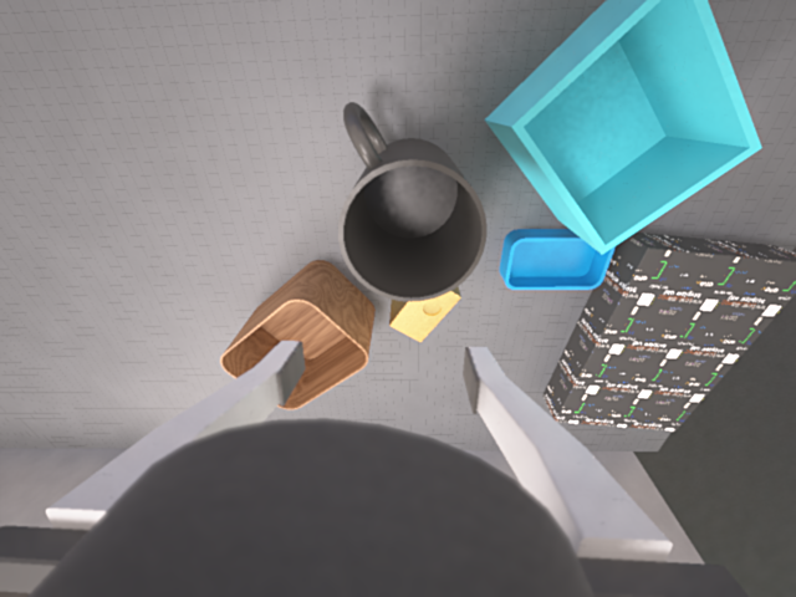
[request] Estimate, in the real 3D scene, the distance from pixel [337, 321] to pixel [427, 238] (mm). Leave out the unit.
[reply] 113
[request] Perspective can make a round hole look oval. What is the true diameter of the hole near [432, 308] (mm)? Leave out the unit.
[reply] 17
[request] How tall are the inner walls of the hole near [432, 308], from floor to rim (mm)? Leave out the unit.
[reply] 4
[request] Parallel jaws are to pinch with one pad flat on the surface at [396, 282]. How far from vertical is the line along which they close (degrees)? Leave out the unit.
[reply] 90
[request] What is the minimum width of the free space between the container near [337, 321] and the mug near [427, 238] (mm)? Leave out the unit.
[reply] 63
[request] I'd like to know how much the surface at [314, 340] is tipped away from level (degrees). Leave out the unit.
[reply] 0
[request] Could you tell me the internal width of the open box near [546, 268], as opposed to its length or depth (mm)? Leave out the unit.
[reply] 47
